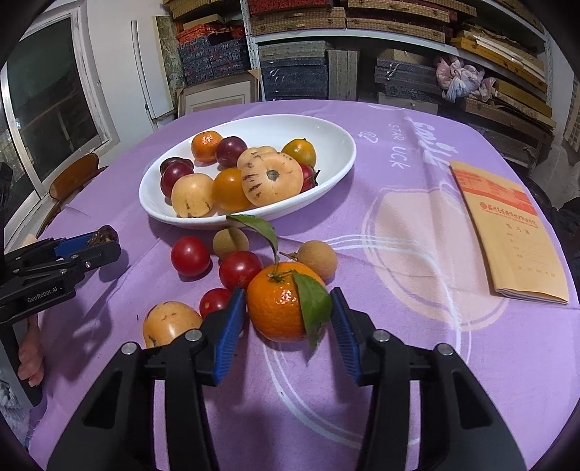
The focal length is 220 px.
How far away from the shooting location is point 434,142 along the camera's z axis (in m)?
0.30

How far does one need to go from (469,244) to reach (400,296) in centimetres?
9.7

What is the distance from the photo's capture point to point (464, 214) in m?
0.18

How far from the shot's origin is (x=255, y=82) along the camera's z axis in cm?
103.9

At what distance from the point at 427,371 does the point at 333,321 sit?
0.05m

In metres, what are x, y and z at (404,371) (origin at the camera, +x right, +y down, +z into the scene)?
(0.038, 0.043, 0.055)

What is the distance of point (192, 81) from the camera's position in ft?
4.03

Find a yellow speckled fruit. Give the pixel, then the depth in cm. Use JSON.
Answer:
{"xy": [170, 324], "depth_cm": 10.2}

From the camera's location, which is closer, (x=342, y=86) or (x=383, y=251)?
(x=383, y=251)

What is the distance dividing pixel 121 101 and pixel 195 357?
156.0cm

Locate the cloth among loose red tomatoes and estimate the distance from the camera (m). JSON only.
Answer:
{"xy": [190, 255], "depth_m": 0.152}

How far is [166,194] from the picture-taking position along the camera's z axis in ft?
0.69

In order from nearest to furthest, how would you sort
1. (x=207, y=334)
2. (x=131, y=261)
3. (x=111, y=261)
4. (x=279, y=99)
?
(x=207, y=334) → (x=111, y=261) → (x=131, y=261) → (x=279, y=99)

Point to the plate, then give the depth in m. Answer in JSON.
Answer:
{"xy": [337, 145], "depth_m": 0.243}

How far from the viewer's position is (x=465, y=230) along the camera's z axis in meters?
0.16

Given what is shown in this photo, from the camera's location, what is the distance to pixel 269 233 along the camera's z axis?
122 mm

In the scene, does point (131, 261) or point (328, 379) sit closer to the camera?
point (328, 379)

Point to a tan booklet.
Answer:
(508, 225)

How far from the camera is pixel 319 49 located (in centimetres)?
87.8

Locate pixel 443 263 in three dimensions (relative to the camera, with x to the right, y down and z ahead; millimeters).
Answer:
(125, 20, 144)

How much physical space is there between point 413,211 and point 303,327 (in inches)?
6.17
